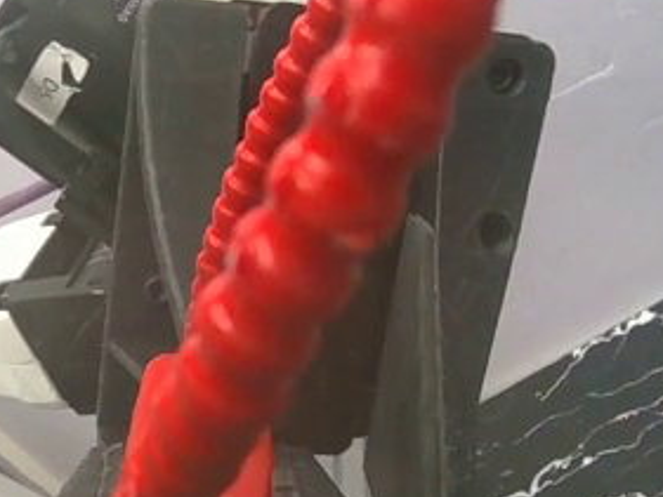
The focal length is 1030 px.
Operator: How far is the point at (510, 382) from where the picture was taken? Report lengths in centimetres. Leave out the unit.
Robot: 77.3
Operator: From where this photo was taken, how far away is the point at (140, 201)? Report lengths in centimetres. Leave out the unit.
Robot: 21.6
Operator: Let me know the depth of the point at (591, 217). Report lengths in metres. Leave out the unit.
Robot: 0.764
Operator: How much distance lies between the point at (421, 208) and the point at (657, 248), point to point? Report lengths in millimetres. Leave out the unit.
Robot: 607
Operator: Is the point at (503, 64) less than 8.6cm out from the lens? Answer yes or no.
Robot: no
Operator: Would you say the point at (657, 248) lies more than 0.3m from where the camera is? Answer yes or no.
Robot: yes
